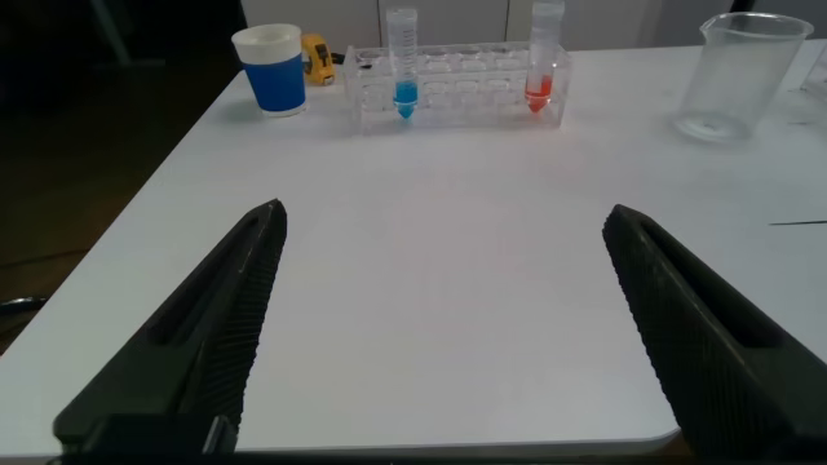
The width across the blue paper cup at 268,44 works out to 6.3cm.
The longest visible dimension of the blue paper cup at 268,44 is 10.8cm.
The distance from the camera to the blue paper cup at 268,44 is 45.2cm.
